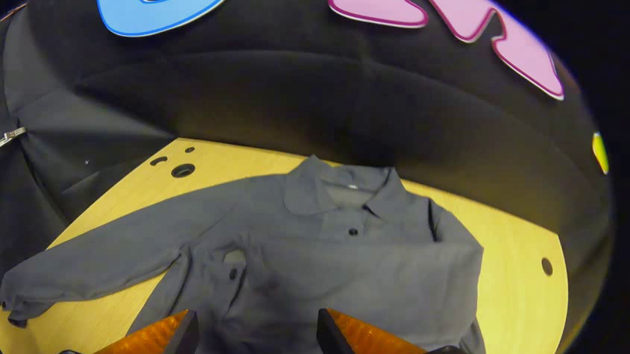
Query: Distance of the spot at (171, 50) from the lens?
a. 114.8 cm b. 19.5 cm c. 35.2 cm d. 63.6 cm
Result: c
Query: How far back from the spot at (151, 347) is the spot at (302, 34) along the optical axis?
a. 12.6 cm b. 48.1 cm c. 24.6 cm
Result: c
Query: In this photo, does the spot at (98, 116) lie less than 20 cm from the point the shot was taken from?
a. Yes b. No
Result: b
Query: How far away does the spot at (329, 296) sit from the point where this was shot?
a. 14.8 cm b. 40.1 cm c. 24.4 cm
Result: c
